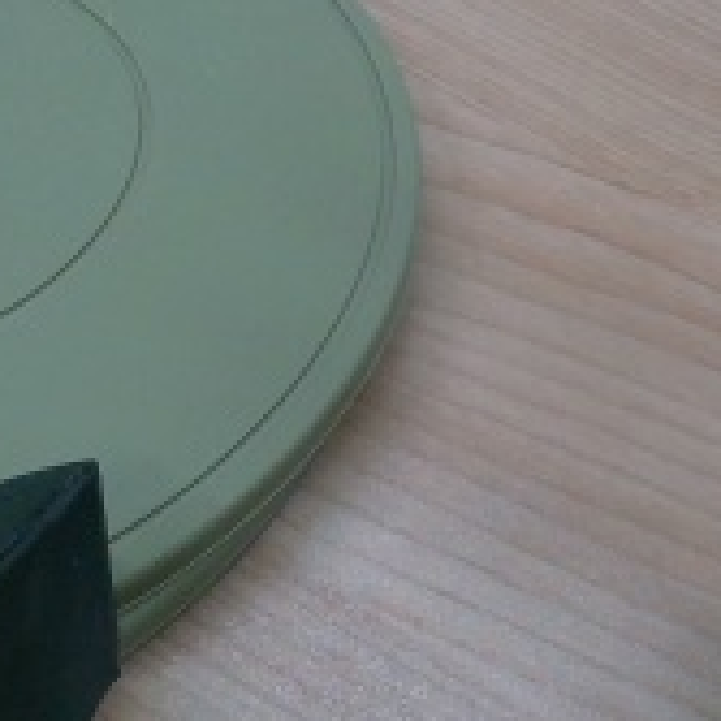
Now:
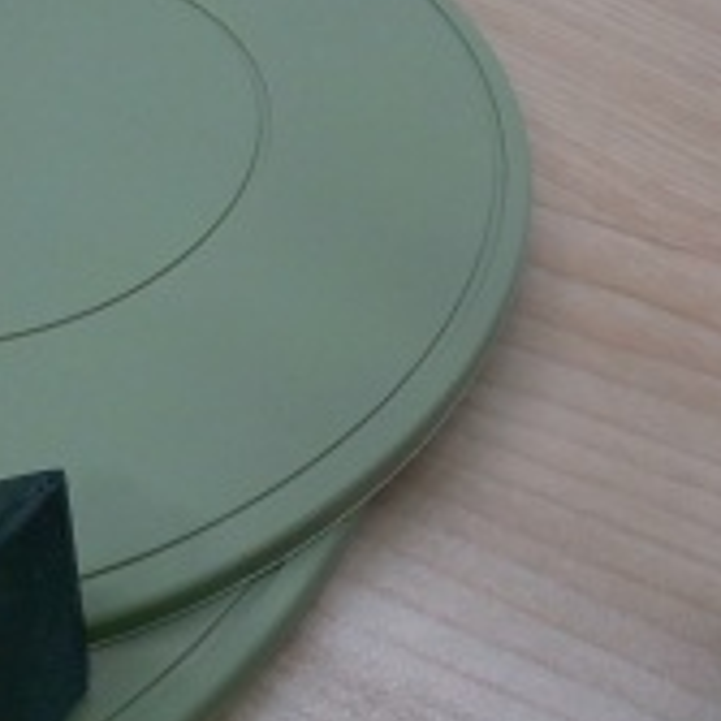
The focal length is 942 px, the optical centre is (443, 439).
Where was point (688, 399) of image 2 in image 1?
[645, 335]
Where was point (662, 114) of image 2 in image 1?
[636, 63]
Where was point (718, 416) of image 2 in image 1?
[673, 351]
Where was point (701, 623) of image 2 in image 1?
[644, 542]
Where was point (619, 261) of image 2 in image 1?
[586, 203]
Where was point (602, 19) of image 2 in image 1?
out of view
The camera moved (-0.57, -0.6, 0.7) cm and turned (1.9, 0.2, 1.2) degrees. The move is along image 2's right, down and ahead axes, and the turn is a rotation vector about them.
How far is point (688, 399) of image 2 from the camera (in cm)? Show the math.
Match in image 1: (645, 335)
Lens distortion: small
Without the rotation = (645, 335) rotated by (-1.9, -0.2, -1.2) degrees = (639, 362)
Disparity in x = 639 - 688 = -49 px
Pixels from centre = 639 - 443 = 196 px
Depth = (focal length * move right - pixels from centre * move ahead) / disparity = (942 * (-0.57) - 196 * 0.7) / (-49) = (-536.94 - 137.2) / (-49) = -674.14 / (-49) = 13.8 cm
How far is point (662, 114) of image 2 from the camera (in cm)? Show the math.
Match in image 1: (636, 63)
Lens distortion: small
Without the rotation = (636, 63) rotated by (-1.9, -0.2, -1.2) degrees = (623, 95)
Disparity in x = 623 - 662 = -39 px
Pixels from centre = 623 - 443 = 180 px
Depth = (focal length * move right - pixels from centre * move ahead) / disparity = (942 * (-0.57) - 180 * 0.7) / (-39) = (-536.94 - 126) / (-39) = -662.94 / (-39) = 17.0 cm
